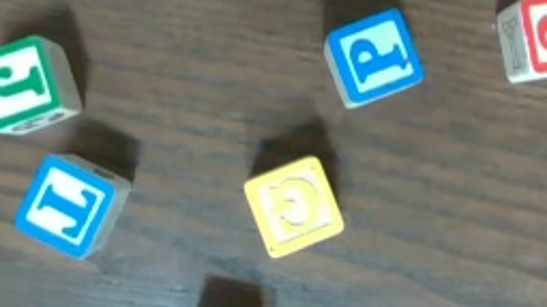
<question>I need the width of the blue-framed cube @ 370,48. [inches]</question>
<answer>1.3 in</answer>
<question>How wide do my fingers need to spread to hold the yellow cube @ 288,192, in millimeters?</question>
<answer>30 mm</answer>
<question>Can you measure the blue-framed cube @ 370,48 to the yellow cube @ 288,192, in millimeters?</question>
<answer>62 mm</answer>
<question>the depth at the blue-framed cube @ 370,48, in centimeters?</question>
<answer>26.6 cm</answer>
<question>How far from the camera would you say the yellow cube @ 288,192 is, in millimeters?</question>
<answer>261 mm</answer>
